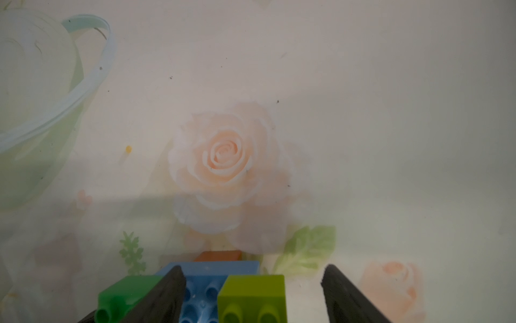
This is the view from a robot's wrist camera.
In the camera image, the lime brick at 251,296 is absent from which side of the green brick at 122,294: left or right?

left

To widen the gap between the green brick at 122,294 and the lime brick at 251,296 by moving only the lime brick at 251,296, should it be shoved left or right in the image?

right

